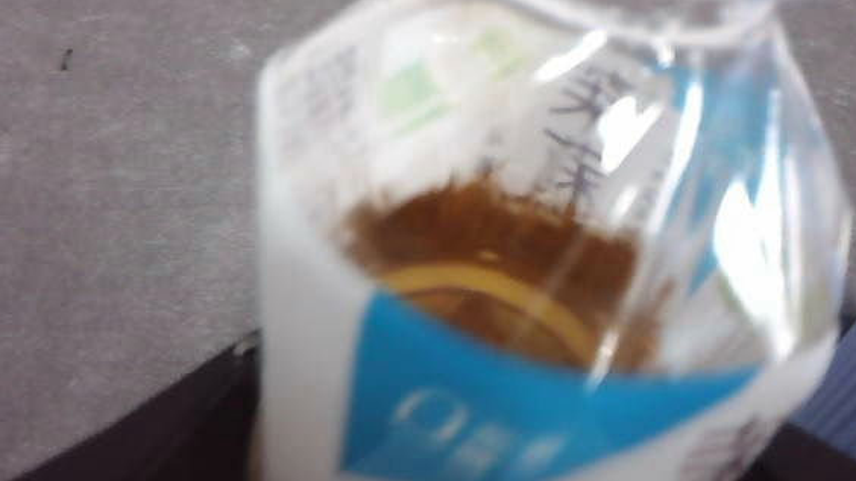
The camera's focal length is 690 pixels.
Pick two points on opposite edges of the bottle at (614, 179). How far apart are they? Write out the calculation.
Actual size ≈ 26.6 cm
Opposite edges: (260, 179), (838, 179)
Apparent size = 838 − 260 = 578 px
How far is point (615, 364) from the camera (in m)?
0.176
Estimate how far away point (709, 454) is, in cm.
8.5
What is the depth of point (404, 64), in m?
0.355
